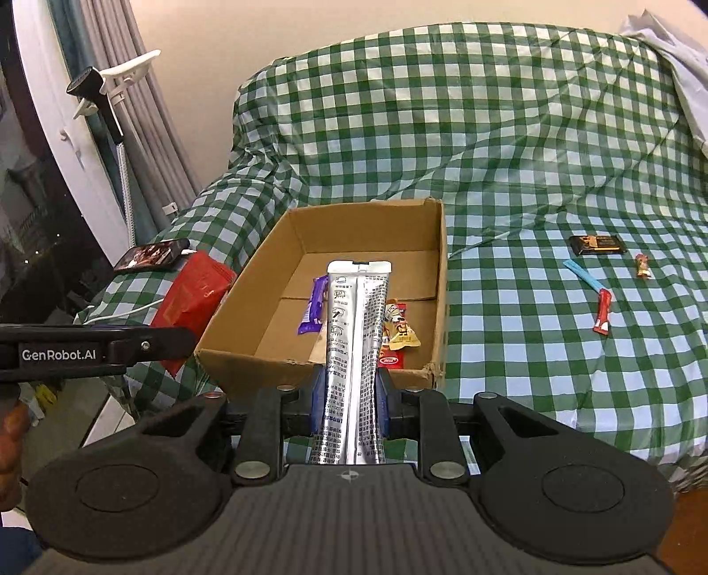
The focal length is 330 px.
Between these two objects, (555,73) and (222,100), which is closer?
(555,73)

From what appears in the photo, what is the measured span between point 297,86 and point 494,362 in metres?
0.760

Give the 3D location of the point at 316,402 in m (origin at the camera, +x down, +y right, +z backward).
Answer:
(0.034, -0.011, -0.100)

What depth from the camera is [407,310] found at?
1.608ft

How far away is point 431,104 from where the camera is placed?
65.5cm

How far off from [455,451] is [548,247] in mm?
618

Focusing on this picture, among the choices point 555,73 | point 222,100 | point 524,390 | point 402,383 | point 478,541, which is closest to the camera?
point 478,541

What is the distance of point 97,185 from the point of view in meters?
0.906

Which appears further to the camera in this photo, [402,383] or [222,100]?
[222,100]

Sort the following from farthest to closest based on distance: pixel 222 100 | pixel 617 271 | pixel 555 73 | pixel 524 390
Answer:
pixel 222 100 > pixel 555 73 > pixel 617 271 > pixel 524 390

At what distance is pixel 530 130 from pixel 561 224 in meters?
0.212

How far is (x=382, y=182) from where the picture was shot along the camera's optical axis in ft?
2.496

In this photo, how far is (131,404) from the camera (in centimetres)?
40.7

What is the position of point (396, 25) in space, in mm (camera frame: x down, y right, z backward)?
(-721, 122, -661)

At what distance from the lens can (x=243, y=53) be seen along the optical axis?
78.3 cm

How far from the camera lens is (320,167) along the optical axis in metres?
0.791

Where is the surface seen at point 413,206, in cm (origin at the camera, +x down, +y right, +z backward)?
(-14.9, 10.5, -53.3)

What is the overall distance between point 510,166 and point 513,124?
102mm

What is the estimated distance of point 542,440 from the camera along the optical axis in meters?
0.060

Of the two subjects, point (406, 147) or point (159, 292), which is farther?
point (406, 147)

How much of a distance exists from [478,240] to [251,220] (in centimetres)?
47.3

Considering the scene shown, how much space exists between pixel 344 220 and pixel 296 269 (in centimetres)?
12.9

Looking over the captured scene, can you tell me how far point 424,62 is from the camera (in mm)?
611
